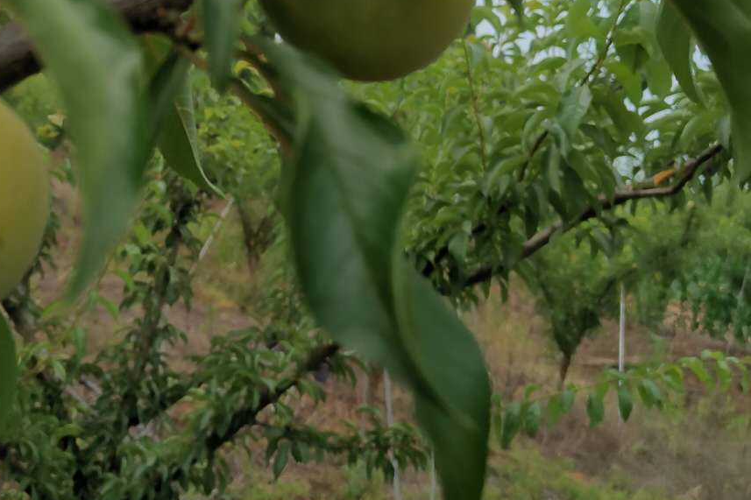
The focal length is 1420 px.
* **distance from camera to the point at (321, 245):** 11.1 inches
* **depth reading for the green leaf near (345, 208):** 11.1 inches
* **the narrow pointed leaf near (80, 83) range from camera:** 9.8 inches
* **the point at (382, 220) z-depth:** 11.0 inches
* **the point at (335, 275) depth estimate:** 11.0 inches
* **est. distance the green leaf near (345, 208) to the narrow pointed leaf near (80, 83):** 2.5 inches
